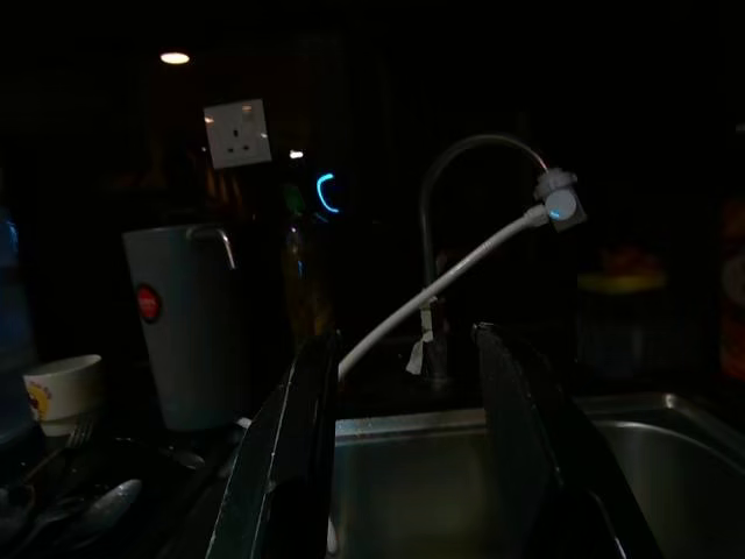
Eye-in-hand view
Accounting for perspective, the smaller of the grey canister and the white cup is the white cup.
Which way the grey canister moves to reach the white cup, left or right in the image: left.
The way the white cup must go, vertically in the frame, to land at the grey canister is up.
